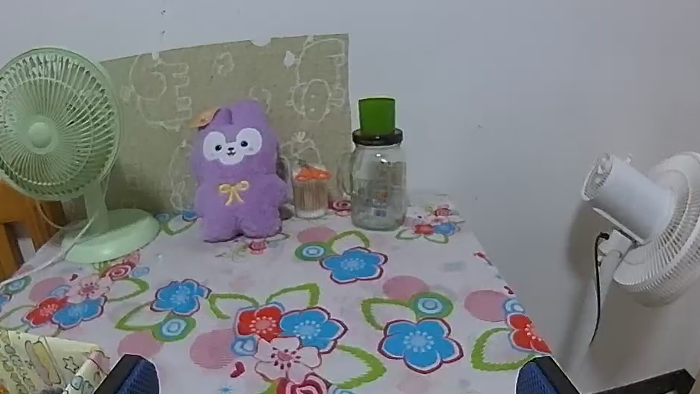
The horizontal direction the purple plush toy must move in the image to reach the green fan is left.
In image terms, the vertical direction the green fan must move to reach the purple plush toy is down.
